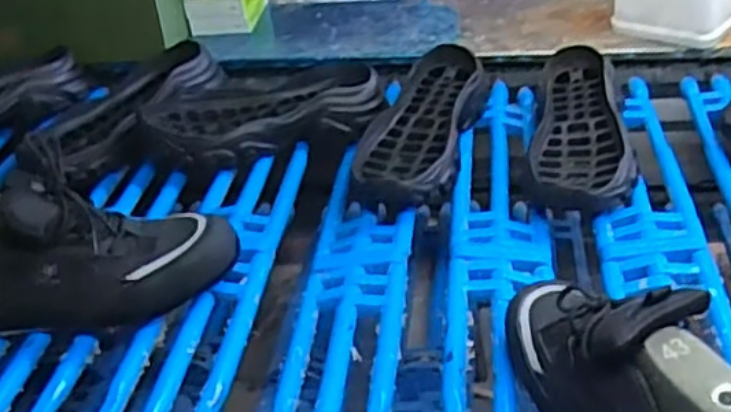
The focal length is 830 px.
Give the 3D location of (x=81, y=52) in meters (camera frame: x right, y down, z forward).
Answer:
(-0.433, -0.233, 1.274)

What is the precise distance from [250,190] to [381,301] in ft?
0.841

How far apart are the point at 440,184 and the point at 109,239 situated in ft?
1.144

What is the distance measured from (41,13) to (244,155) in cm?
47.2

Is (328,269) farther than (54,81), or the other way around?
(54,81)

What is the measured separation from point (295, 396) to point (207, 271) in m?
0.152

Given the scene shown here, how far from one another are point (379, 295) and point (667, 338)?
1.073ft

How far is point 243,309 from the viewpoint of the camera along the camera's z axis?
0.764 metres

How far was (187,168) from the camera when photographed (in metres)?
0.994

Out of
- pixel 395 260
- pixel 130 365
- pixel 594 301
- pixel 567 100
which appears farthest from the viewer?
pixel 567 100

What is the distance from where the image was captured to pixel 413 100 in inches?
40.73

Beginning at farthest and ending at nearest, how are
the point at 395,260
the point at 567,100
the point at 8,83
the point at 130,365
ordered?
1. the point at 8,83
2. the point at 567,100
3. the point at 395,260
4. the point at 130,365

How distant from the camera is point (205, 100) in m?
1.083

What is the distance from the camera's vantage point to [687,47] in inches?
44.12

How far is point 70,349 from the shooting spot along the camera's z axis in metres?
0.748

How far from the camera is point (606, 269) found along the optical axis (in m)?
0.783

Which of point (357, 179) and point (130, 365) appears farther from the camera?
point (357, 179)

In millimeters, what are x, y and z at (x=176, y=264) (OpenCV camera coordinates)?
(-170, 53, 748)

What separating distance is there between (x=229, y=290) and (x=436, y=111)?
36.6 centimetres

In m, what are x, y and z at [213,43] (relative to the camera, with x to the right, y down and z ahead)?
(-0.233, -0.249, 1.273)

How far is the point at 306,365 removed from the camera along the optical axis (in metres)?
0.735

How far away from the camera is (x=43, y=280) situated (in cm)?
73.4

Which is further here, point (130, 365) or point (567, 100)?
point (567, 100)
